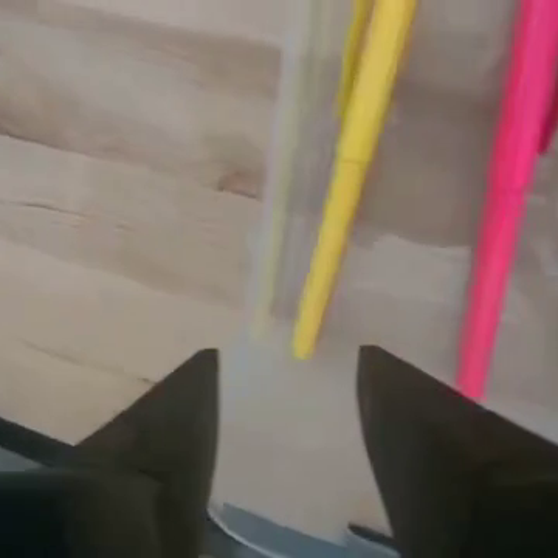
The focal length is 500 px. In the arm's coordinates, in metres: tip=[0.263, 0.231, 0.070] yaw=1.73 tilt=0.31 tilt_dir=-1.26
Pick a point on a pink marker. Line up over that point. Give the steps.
Pink marker: at (532, 92)
Spot straight below the gripper: (337, 261)
Gap right in the image ≈ 0.048 m
Gap up in the image ≈ 0.054 m
Image right, in the arm's axes = (cos(yaw), sin(yaw)) = (cos(1.73), sin(1.73)) = (-0.159, 0.987)
Image up, in the arm's axes = (-sin(yaw), cos(yaw)) = (-0.987, -0.159)
Move = gap right × image right + gap up × image up = 0.048 × (-0.159, 0.987) + 0.054 × (-0.987, -0.159) = (-0.061, 0.039) m
Goal = tip + move = (0.263, 0.231) + (-0.061, 0.039) = (0.202, 0.270) m
Distance to move = √((-0.061)² + 0.039²) = 0.072 m
Lined up to begin with (within 0.02 m)? 0.072 ≥ 0.02, so no
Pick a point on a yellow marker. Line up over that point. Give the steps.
Yellow marker: at (391, 24)
Spot straight below the gripper: (337, 261)
Gap right in the image ≈ 0.009 m
Gap up in the image ≈ 0.071 m
Image right, in the arm's axes = (cos(yaw), sin(yaw)) = (cos(1.73), sin(1.73)) = (-0.159, 0.987)
Image up, in the arm's axes = (-sin(yaw), cos(yaw)) = (-0.987, -0.159)
Move = gap right × image right + gap up × image up = 0.009 × (-0.159, 0.987) + 0.071 × (-0.987, -0.159) = (-0.072, -0.002) m
Goal = tip + move = (0.263, 0.231) + (-0.072, -0.002) = (0.191, 0.229) m
Distance to move = √((-0.072)² + (-0.002)²) = 0.072 m
Lined up to begin with (within 0.02 m)? 0.072 ≥ 0.02, so no
